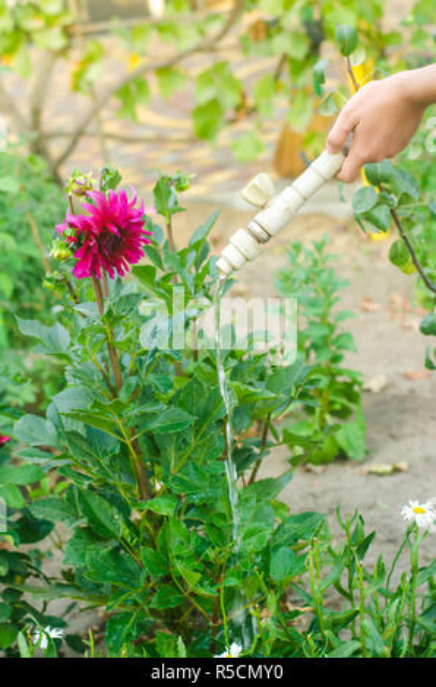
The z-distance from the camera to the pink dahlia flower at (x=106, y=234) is 1.15 m.
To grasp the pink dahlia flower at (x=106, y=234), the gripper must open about 0.10 m.
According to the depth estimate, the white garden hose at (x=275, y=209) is 1.22 m from the camera.
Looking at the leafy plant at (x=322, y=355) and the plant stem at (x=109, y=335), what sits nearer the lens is the plant stem.
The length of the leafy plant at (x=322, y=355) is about 0.34 m.
